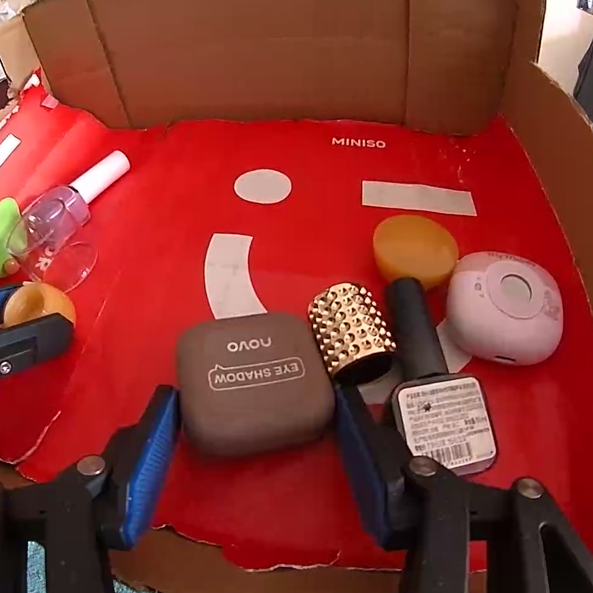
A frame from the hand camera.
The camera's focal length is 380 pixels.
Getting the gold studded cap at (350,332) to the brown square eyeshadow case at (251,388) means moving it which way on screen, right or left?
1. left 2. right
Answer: 1
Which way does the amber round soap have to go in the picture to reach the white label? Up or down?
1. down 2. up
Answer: 1
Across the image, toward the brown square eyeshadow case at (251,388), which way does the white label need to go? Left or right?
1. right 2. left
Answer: 2
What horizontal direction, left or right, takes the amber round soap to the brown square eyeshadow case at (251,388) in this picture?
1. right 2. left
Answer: 2
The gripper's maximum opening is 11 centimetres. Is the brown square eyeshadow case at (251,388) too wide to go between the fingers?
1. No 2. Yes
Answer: 1
